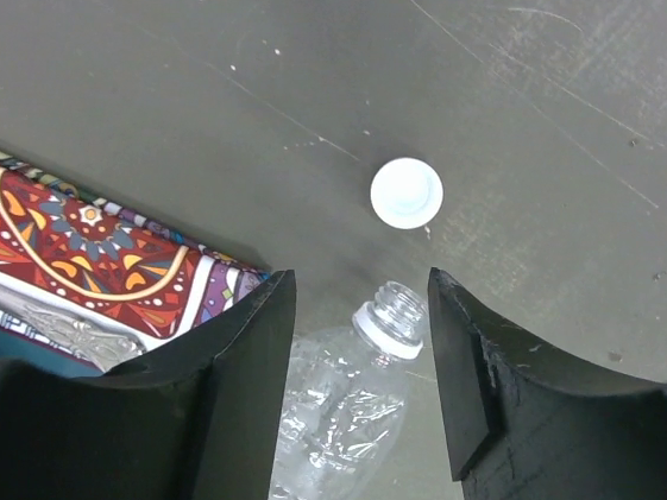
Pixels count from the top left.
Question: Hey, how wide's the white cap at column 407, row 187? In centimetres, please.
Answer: Approximately 3.1 cm

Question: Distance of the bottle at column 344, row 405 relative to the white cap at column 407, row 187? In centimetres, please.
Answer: Approximately 9.6 cm

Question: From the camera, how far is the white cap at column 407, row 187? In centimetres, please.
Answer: Approximately 20.2 cm

